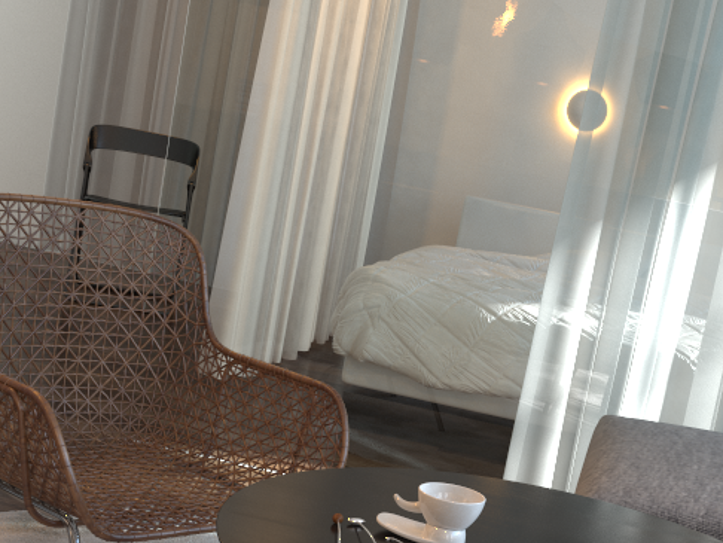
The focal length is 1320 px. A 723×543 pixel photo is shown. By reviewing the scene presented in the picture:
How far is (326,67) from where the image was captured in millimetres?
3596

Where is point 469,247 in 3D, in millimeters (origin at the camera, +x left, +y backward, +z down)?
(-291, -3541, -63)

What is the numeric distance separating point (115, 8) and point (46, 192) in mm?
1001

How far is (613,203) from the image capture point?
3446 mm

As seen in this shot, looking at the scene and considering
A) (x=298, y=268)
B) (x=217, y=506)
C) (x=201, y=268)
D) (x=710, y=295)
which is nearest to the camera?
(x=217, y=506)

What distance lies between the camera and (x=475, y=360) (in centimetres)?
356

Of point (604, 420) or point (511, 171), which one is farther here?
point (511, 171)

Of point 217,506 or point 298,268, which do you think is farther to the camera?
point 298,268

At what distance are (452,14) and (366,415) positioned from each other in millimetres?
1100

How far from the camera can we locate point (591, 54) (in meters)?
3.43

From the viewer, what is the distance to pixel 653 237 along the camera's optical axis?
11.2 feet

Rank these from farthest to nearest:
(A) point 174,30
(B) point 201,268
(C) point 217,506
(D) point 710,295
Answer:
(A) point 174,30 > (D) point 710,295 > (B) point 201,268 > (C) point 217,506

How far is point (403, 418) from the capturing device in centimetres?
361

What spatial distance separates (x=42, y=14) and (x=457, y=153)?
4352 millimetres

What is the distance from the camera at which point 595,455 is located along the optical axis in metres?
2.79

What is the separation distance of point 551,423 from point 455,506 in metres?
1.87

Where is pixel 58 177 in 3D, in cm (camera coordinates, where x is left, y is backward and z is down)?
(154, -701, -47)

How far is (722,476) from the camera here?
2608 mm

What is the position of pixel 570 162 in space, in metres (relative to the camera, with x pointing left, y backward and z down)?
(-0.55, -3.46, -0.29)

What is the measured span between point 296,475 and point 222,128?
187 centimetres

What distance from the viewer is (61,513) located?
243 centimetres

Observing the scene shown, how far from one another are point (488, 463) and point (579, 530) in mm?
1665

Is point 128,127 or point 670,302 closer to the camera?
point 670,302
